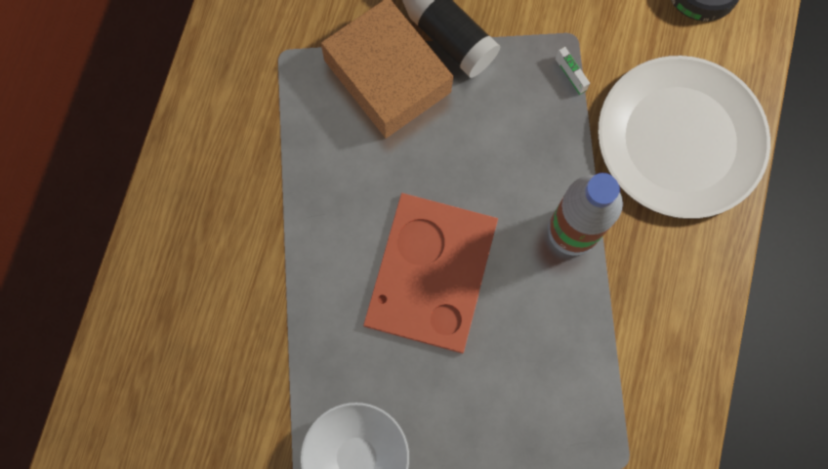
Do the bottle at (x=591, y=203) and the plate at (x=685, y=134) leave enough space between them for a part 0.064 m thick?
no
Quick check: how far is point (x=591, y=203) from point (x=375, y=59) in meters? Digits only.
0.302
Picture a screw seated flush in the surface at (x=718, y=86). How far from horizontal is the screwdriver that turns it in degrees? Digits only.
68
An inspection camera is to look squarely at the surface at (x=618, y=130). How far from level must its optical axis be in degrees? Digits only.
70
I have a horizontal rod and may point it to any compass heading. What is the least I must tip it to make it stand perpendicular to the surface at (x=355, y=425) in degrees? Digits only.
53
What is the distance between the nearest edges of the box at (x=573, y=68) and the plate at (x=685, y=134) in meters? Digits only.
0.024
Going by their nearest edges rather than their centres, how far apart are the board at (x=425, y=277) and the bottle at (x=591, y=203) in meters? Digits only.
0.056
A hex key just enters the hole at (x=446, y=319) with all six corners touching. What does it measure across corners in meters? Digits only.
0.034
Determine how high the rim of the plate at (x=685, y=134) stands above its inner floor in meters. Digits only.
0.013
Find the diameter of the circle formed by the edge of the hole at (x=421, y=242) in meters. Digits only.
0.052
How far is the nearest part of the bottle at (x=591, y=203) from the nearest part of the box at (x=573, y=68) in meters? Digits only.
0.131
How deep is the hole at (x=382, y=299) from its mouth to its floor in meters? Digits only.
0.005
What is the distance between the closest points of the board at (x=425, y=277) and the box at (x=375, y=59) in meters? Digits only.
0.069
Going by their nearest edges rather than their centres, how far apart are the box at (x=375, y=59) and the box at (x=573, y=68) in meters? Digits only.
0.128
